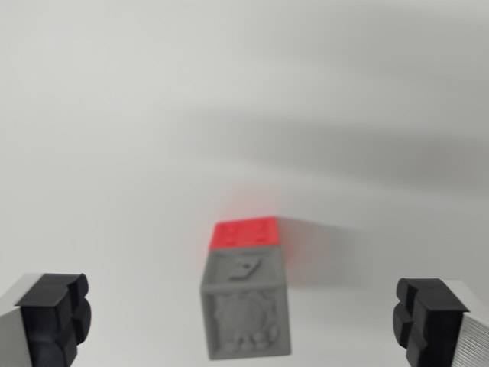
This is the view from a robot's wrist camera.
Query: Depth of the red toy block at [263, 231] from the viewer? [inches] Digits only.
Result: 12.4
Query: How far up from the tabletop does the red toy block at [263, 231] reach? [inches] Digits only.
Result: 1.8
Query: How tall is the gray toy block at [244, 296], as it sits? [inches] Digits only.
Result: 4.3
